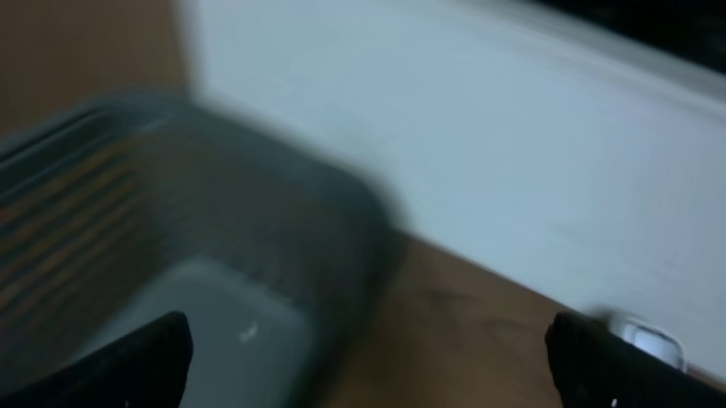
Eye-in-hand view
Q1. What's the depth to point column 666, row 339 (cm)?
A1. 51.5 cm

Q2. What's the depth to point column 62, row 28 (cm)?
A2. 61.9 cm

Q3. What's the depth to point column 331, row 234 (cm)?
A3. 34.6 cm

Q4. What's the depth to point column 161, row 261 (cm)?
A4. 47.3 cm

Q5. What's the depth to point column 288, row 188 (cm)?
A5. 33.9 cm

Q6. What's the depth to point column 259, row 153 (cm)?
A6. 32.8 cm

